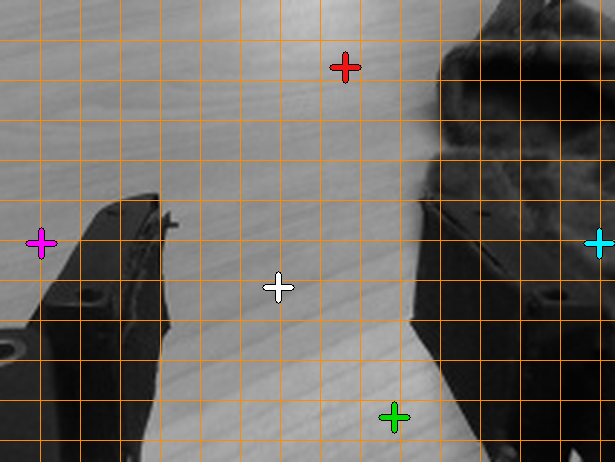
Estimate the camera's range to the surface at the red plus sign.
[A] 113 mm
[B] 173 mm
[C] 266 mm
C
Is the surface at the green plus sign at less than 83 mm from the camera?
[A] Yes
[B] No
B
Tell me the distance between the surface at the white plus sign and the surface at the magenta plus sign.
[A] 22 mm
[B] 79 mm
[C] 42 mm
B
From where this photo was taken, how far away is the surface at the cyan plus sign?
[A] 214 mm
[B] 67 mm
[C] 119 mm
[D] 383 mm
A
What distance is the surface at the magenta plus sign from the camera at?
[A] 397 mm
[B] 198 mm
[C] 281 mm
B
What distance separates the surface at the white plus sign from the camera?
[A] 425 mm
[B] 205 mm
B
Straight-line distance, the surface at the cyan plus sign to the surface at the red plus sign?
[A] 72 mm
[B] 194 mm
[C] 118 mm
C
